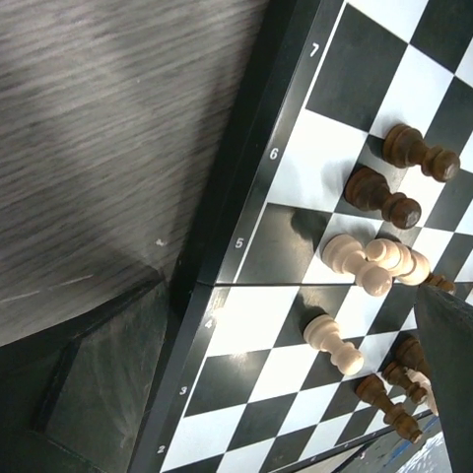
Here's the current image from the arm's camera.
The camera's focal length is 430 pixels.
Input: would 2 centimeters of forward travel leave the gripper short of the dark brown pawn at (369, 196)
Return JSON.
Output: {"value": true}
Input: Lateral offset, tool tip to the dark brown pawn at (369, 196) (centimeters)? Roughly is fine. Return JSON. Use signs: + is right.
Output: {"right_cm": 3}
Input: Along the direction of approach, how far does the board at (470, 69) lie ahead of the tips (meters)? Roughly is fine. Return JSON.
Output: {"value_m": 0.08}
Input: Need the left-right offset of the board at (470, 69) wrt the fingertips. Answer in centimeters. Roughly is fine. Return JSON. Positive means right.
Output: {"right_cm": 7}
